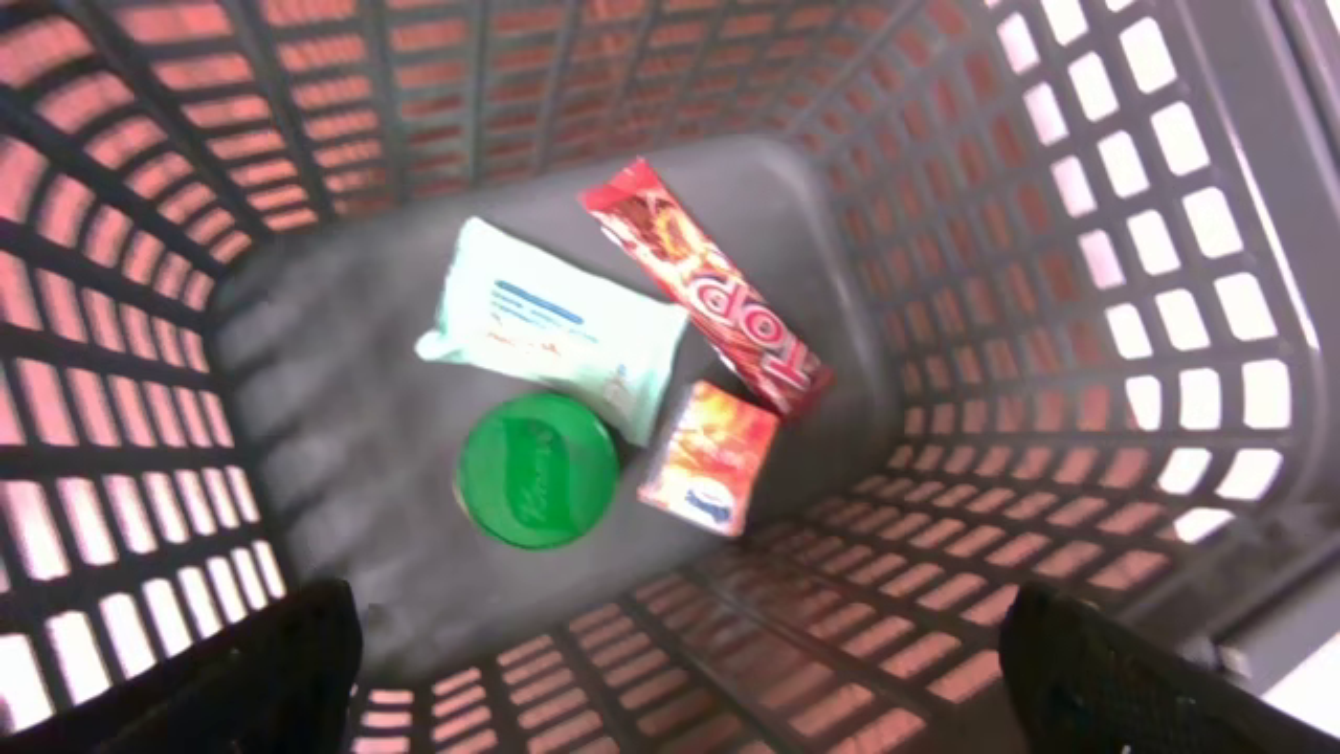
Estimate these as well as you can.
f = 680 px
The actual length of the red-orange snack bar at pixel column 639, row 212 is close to 17.6 cm.
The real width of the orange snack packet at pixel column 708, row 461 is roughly 5.3 cm.
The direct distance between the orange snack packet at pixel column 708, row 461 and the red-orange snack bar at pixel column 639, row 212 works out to 15.0 cm.
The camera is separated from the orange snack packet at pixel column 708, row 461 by 37.1 cm.
